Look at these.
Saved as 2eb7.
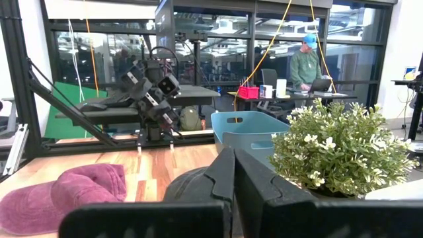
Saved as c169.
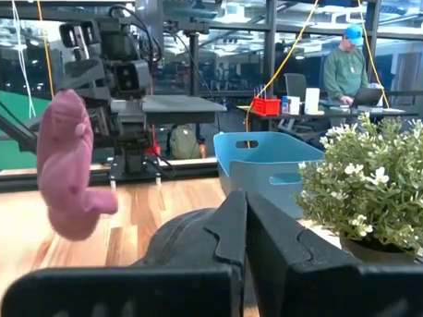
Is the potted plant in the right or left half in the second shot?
Right
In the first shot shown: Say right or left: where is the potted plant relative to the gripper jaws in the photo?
Right
